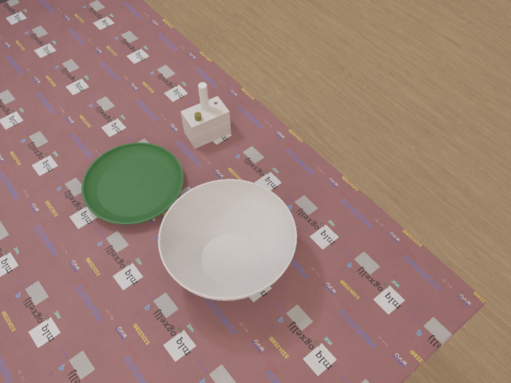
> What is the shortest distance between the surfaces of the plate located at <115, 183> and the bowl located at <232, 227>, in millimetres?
59
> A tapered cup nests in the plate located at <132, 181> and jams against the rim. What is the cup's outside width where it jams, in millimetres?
180
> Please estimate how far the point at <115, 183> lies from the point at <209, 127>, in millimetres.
208
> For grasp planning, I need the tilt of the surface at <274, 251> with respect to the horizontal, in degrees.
47
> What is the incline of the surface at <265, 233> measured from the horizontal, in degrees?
45
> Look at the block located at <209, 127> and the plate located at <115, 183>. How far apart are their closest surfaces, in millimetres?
48
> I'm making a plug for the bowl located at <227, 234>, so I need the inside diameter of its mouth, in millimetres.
215
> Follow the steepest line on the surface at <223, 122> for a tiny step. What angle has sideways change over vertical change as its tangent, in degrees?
0
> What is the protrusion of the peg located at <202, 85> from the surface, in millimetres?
58
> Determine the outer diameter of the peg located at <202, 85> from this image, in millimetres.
16
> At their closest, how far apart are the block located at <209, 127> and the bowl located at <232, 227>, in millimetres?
150
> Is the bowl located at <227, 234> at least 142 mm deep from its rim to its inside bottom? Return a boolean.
false
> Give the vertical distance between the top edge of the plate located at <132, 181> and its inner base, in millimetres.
15
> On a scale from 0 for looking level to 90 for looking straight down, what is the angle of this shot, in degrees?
55
